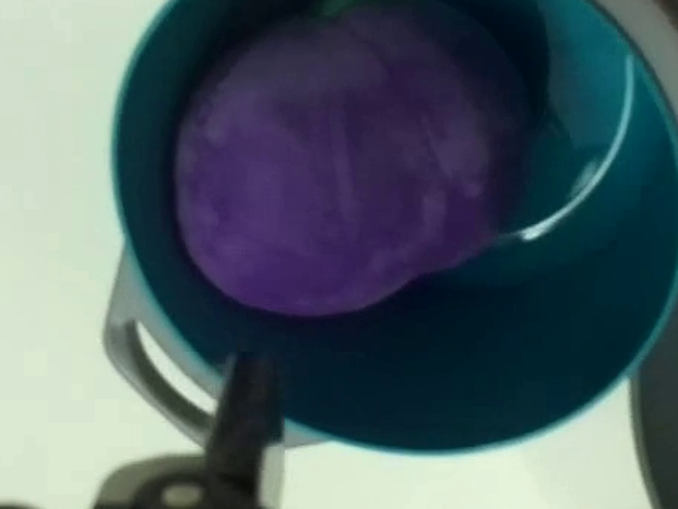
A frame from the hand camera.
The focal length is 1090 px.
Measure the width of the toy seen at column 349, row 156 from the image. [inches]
Approx. 3.2 inches.
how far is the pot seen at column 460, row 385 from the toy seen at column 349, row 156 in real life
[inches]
Approx. 2.5 inches.
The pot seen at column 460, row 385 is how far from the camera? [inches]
Approx. 9.8 inches.
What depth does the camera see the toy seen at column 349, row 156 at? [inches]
Approx. 8.6 inches.
